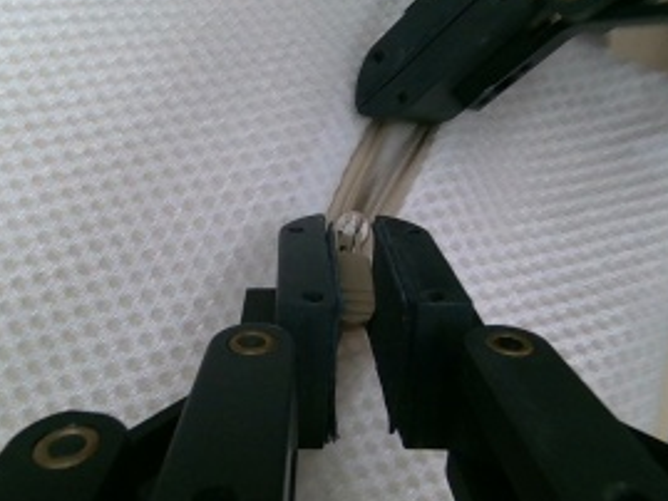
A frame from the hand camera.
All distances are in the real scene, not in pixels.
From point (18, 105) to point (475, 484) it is 11.9 centimeters.
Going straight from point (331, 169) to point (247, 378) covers 7.7 centimeters.
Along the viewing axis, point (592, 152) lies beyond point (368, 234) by 3.1 centimeters.
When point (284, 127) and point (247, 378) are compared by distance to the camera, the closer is point (247, 378).
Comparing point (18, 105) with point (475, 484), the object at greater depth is point (18, 105).
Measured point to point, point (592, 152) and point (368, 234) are 7.0 centimeters apart.
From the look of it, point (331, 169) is 13.0 centimeters from the camera.
